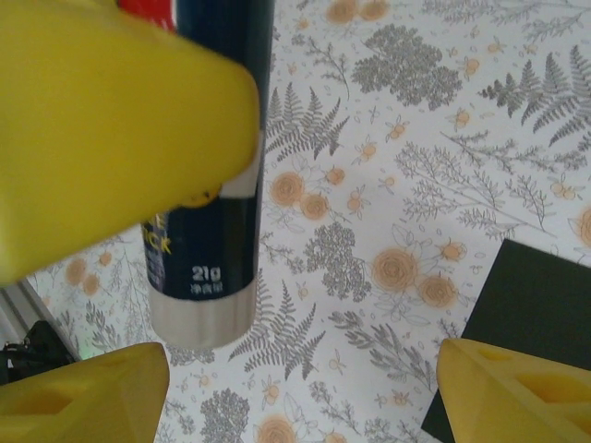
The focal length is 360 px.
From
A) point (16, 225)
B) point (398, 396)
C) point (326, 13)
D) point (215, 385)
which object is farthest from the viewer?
point (326, 13)

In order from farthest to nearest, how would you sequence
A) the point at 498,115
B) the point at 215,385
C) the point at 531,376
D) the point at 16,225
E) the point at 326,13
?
the point at 326,13, the point at 215,385, the point at 498,115, the point at 531,376, the point at 16,225

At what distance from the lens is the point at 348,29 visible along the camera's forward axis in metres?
0.433

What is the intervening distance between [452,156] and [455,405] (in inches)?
11.87

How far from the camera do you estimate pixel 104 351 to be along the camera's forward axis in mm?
442

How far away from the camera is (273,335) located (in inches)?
14.34

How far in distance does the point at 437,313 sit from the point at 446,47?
0.902 ft

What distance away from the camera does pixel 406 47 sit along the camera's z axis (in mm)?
397

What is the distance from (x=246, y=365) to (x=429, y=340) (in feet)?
0.596

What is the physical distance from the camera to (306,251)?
0.376 meters

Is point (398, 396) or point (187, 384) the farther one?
point (187, 384)

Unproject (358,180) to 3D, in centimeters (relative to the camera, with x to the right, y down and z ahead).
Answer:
(6.3, -4.2, 37.5)

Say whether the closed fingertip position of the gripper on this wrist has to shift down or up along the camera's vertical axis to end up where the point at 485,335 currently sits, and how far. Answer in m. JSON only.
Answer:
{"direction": "down", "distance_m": 0.058}

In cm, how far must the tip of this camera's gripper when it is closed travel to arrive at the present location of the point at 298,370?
27.4

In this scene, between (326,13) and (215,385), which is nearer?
(215,385)

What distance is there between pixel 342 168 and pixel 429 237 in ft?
0.382

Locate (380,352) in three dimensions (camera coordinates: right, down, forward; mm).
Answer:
(74, 117, 322)

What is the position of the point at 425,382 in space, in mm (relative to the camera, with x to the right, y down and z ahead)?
(107, 136, 302)

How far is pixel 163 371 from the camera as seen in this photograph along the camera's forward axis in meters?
0.093

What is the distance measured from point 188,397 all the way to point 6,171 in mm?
404

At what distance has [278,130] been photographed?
0.432 metres

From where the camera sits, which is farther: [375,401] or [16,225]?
[375,401]

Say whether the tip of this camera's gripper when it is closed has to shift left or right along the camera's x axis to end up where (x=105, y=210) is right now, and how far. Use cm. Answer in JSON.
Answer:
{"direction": "left", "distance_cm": 2.5}

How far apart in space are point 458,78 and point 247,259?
37.0 cm

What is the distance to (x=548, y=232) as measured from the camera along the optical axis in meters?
0.298

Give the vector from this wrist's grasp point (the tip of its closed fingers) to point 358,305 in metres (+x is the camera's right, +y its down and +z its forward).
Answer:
(0.056, 0.044, 0.247)

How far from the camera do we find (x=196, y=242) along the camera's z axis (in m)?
0.067
